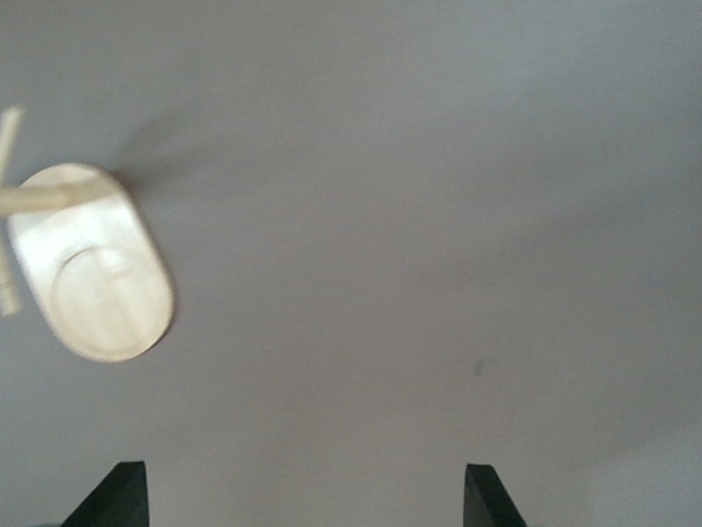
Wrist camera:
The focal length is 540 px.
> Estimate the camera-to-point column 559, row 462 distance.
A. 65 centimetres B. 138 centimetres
A
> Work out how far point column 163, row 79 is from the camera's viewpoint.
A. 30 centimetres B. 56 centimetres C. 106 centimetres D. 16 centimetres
B
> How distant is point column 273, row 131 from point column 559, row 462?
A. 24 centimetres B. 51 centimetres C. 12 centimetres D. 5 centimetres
B
